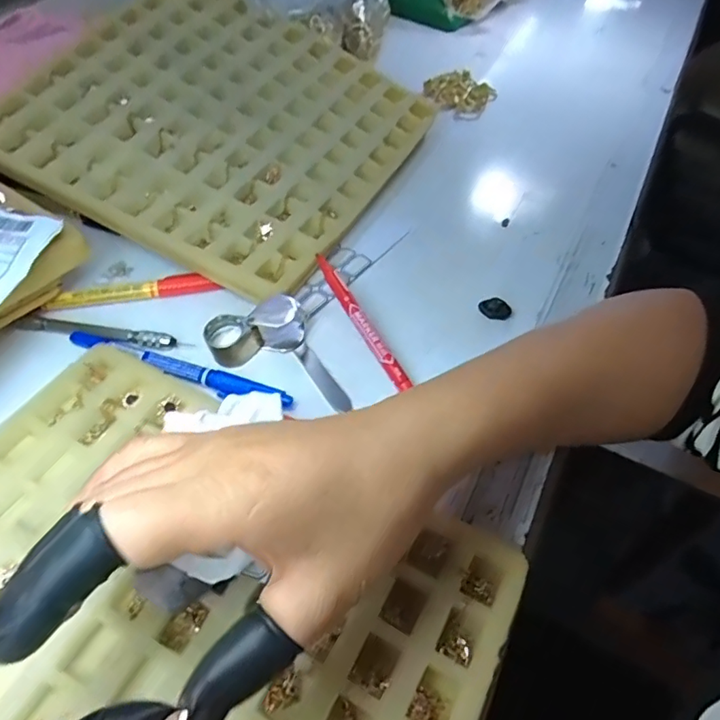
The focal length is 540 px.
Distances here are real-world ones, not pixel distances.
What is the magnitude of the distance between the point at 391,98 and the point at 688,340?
0.322m

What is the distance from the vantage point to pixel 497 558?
0.239 m

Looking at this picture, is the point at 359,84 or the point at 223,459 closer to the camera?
the point at 223,459

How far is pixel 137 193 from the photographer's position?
1.183 feet

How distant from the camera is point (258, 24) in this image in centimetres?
46.4

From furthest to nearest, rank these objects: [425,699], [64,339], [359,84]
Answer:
[359,84] → [64,339] → [425,699]

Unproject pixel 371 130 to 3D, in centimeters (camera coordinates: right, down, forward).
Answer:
(0.9, -18.6, 43.9)

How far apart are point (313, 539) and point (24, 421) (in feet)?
0.643

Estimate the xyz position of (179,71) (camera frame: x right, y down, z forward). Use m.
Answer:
(-0.141, -0.225, 0.420)

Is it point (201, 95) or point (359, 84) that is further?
point (359, 84)

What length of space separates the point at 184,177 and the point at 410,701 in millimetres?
338

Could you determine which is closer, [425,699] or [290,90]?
[425,699]

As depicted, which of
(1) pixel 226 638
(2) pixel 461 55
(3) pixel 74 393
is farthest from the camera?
(2) pixel 461 55

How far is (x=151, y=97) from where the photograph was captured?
40.1 cm

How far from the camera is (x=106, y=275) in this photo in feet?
1.199

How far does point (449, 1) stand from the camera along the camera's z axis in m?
0.622

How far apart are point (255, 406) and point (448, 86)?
43.0 cm

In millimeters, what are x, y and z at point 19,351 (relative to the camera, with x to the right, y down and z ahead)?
(-201, -5, 317)

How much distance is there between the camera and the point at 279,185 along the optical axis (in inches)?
15.25

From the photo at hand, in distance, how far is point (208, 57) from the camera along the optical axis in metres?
0.434

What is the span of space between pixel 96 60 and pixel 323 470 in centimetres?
40.3

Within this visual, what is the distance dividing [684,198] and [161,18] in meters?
1.092

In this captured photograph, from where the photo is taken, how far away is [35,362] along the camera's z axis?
31.4 cm
